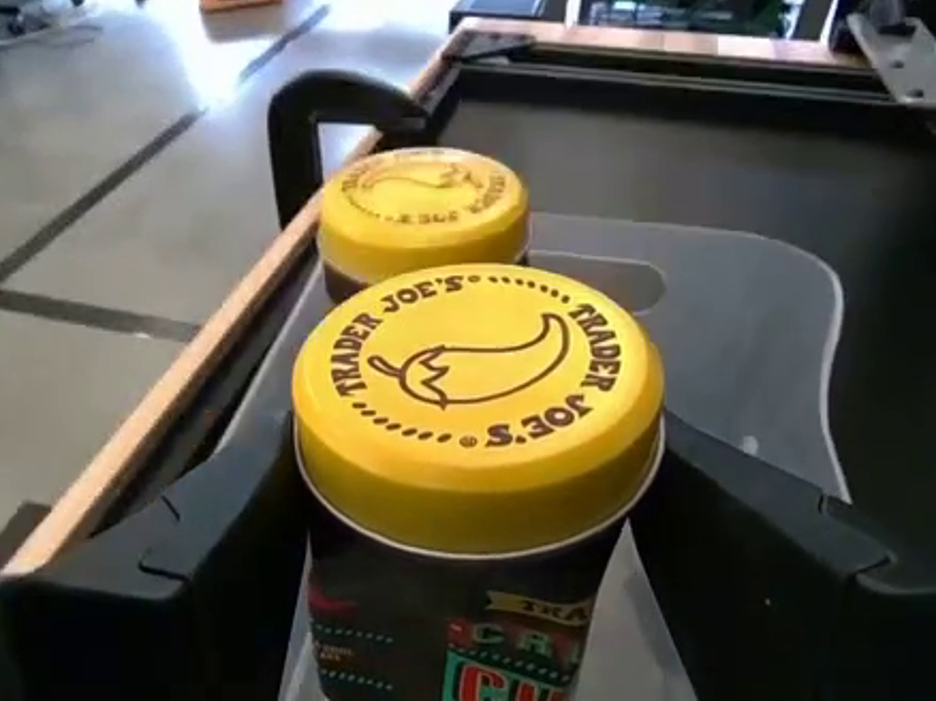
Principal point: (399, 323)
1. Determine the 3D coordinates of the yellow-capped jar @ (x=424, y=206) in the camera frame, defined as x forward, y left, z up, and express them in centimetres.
(15.1, -0.5, 2.6)
